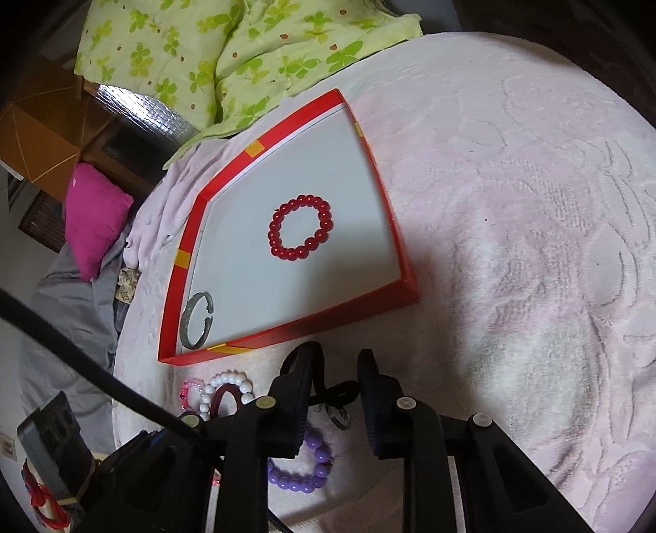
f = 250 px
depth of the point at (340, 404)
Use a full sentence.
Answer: Along the camera's viewing axis, the point at (340, 404) is 128 mm out.
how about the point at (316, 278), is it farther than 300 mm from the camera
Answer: No
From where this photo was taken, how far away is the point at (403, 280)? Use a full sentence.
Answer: The picture puts the point at (403, 280) at a depth of 110 mm.
